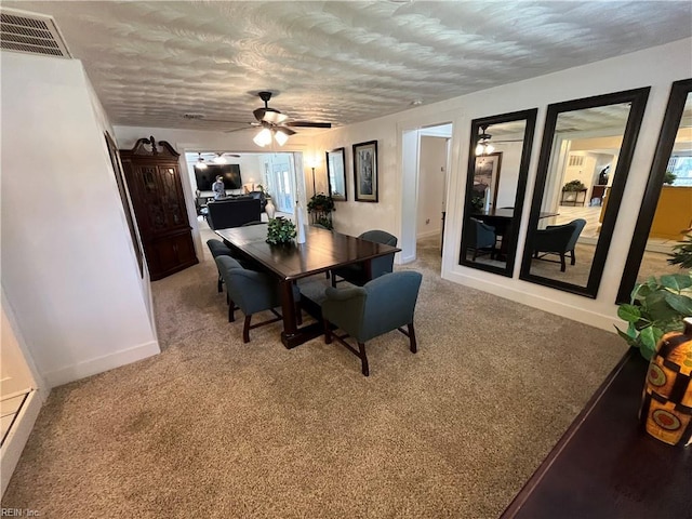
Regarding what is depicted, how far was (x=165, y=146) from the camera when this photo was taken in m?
4.37

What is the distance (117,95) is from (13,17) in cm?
156

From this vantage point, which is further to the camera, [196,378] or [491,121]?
[491,121]

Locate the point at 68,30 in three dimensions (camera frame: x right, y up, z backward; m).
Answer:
(-1.58, 1.30, -1.58)

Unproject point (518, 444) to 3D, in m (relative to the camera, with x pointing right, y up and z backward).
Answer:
(0.97, -1.04, -1.56)

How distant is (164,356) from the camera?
96.2 inches

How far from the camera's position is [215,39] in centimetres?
176

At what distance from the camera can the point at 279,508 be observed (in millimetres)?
1297

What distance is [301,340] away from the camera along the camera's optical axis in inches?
99.6

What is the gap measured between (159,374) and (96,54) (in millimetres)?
2343

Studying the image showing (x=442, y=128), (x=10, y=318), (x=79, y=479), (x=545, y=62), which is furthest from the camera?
(x=442, y=128)

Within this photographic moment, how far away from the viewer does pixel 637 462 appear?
0.78m

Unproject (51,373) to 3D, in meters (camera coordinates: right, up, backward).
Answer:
(-2.21, -0.86, -2.09)

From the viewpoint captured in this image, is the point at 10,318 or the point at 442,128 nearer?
the point at 10,318

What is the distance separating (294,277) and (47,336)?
1.86 metres

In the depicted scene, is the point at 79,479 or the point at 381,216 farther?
the point at 381,216

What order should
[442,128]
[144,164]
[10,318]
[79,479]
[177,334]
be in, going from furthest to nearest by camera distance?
[442,128] → [144,164] → [177,334] → [10,318] → [79,479]

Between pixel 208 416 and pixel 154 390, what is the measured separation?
57 centimetres

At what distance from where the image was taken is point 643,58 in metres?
2.12

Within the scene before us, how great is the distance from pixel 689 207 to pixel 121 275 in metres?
4.48

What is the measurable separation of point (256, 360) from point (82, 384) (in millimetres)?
1293

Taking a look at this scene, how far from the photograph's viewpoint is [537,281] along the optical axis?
3029 millimetres

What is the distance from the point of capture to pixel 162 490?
1.39 metres
